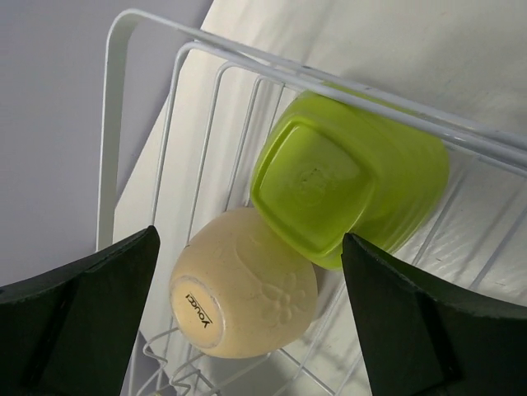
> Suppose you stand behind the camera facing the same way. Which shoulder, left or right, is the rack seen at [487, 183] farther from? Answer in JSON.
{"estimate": "left"}
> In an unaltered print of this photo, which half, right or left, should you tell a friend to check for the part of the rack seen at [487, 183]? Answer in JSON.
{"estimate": "right"}
